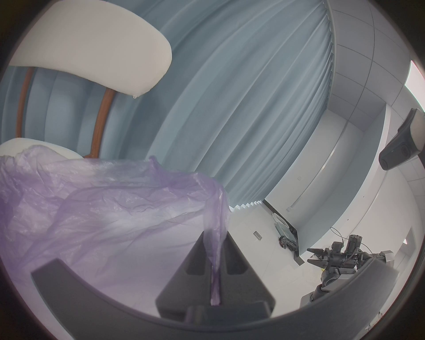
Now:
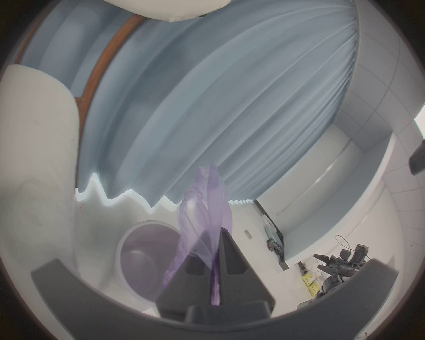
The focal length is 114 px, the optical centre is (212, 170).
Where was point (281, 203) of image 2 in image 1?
[289, 199]
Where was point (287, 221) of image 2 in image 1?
[299, 215]
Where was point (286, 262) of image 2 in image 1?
[301, 257]
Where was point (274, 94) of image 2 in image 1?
[249, 106]
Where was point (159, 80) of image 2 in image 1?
[145, 127]
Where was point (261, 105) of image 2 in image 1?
[239, 120]
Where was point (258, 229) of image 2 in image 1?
[269, 229]
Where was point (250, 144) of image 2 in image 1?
[239, 153]
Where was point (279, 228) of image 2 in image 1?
[291, 224]
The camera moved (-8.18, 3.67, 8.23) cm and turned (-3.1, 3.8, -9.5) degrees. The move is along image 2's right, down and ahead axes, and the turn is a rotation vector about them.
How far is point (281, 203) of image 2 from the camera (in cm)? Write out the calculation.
Same point in image 1: (289, 199)
Lens distortion: too large to triangulate
Estimated depth ~ 220.7 cm
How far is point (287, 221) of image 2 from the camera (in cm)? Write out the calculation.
Same point in image 1: (299, 215)
Lens distortion: too large to triangulate
Estimated depth ~ 208.5 cm
